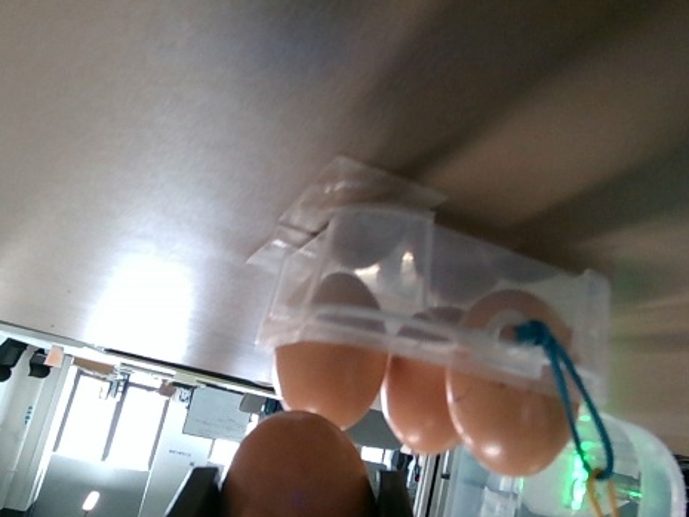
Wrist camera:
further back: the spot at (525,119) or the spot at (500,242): The spot at (500,242)
